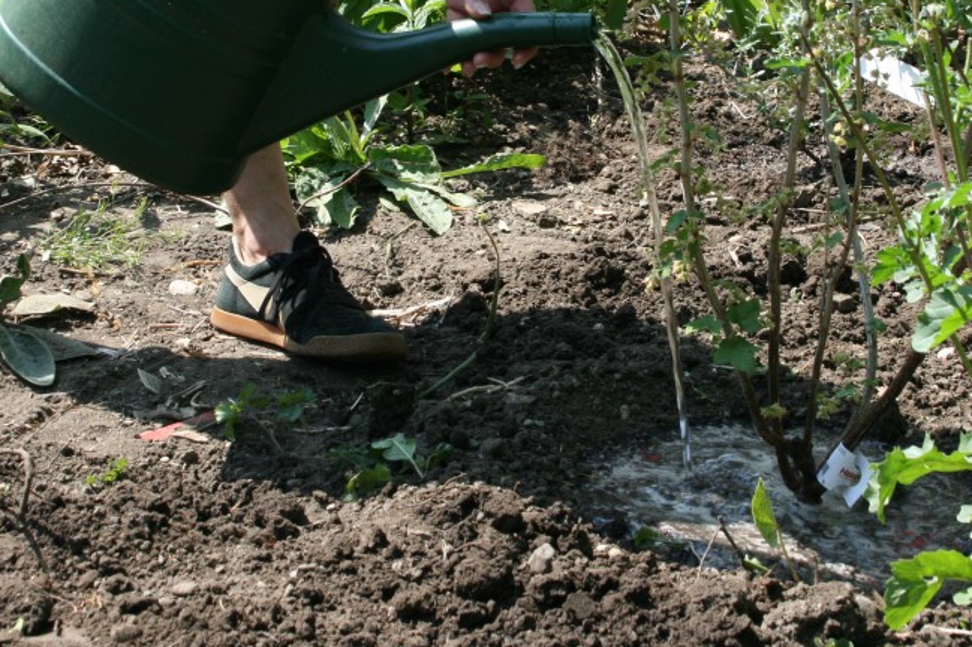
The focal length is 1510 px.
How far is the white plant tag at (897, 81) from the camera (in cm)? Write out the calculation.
Opposite edges: (860, 62), (926, 98)
True size ≈ 15.1 cm
Apparent size = √((926 − 860)² + (98 − 62)²) = 75 px
Depth = focal length × true size ÷ apparent size = 1510 × 15.1 ÷ 75 = 304.0 cm
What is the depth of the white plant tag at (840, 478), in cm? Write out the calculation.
Opposite edges: (825, 459), (866, 490)
True size ≈ 6.3 cm
Apparent size = √((866 − 825)² + (490 − 459)²) = 51 px
Depth = focal length × true size ÷ apparent size = 1510 × 6.3 ÷ 51 = 186.5 cm
